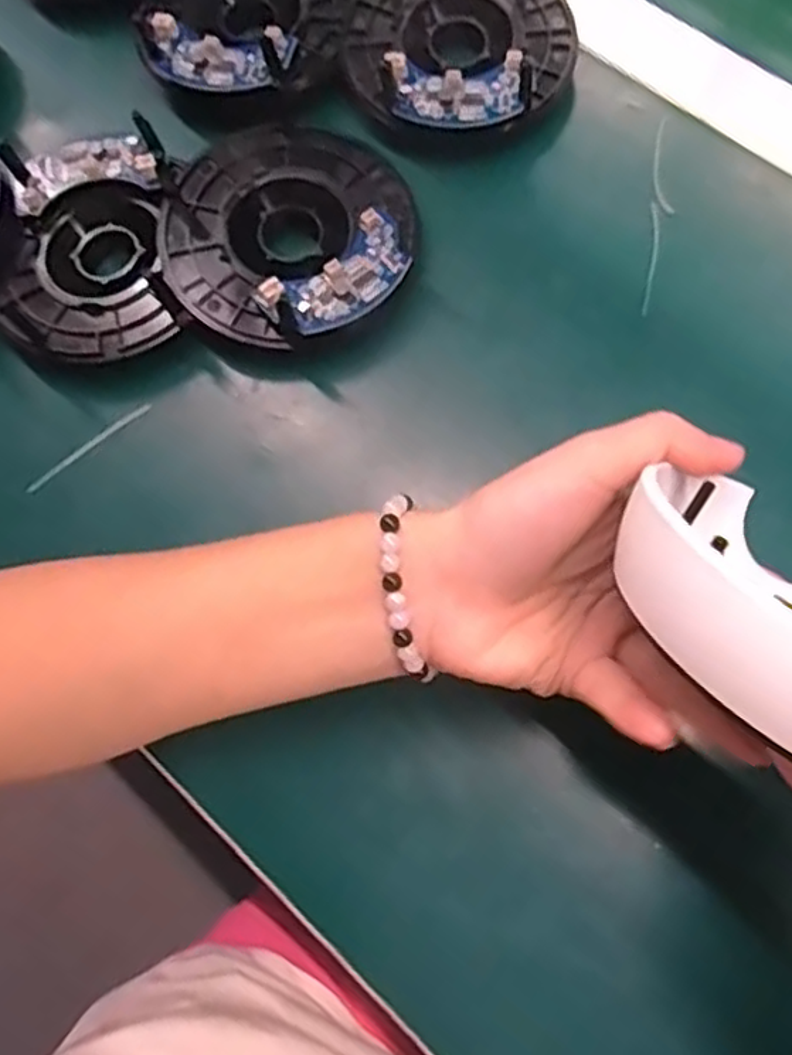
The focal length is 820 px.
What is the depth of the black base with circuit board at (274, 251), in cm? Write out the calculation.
Edge pixels: (157, 238), (419, 238)
Physical span: about 10.6 cm
Span in pixels = 419 - 157 = 262 px
Distance = focal length * physical span / span in pixels = 820 * 10.6 / 262 = 33.2 cm
